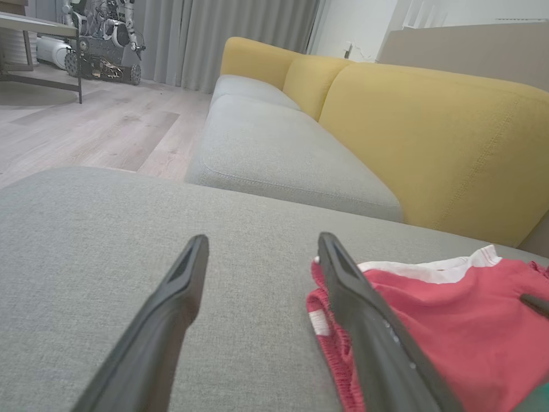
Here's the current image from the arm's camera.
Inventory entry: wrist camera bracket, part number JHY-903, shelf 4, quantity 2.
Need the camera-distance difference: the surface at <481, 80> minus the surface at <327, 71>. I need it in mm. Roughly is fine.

-941 mm

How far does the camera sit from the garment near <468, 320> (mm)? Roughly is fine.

261 mm

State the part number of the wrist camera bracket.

The part number of the wrist camera bracket is JHY-903.

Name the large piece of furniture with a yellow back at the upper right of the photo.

A sofa

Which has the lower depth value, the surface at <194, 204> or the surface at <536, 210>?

The surface at <194, 204>

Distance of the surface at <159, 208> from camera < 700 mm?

Yes

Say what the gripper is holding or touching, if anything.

The right finger appears to be at the edge of a red and white piece of fabric, with nothing clearly held between the fingers.

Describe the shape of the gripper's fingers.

They are long and narrow, tapering toward rounded tips.

